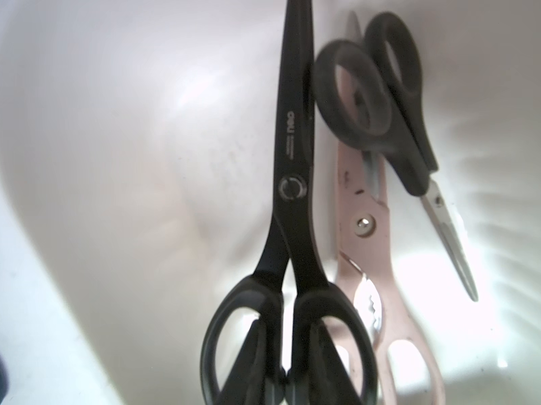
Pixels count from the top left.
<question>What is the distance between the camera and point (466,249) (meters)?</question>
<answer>0.111 meters</answer>
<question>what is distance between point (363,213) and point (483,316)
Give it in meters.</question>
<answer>0.087 meters</answer>
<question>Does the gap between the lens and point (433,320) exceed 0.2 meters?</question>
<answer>no</answer>
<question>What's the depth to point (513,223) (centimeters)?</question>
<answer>10.4 centimeters</answer>
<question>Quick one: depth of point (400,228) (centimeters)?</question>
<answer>11.5 centimeters</answer>
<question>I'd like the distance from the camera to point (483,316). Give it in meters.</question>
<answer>0.116 meters</answer>
